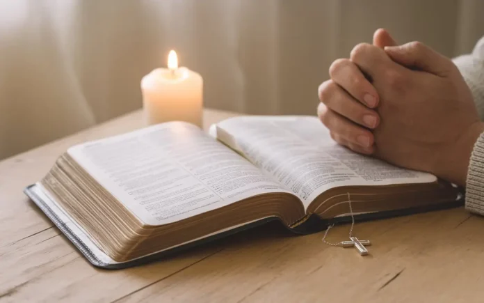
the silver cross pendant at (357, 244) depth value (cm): 71.3
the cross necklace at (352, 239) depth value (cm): 72.2
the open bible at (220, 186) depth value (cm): 72.5
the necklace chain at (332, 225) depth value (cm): 74.3
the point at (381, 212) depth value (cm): 76.1
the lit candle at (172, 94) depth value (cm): 92.8
